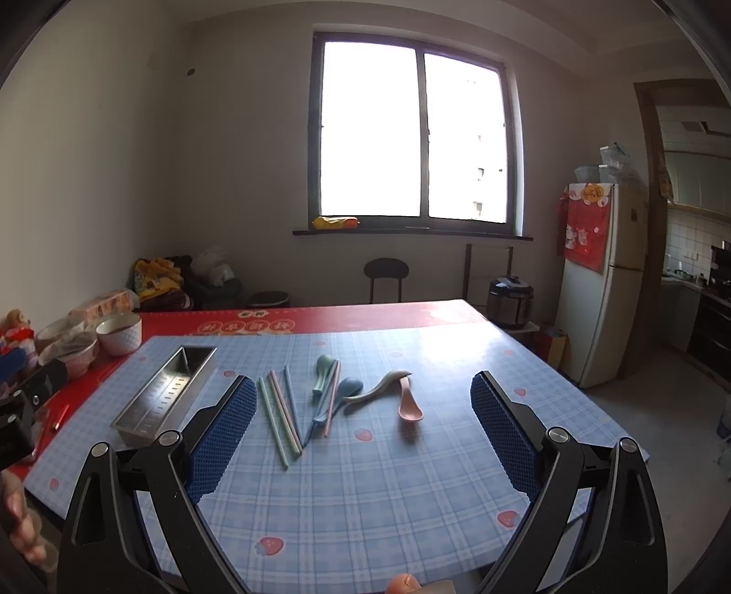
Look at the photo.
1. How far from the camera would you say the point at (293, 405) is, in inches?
16.7
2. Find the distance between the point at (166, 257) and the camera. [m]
1.295
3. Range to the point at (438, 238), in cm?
160.1
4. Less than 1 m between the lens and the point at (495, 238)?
Nope
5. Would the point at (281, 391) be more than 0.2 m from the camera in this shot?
Yep
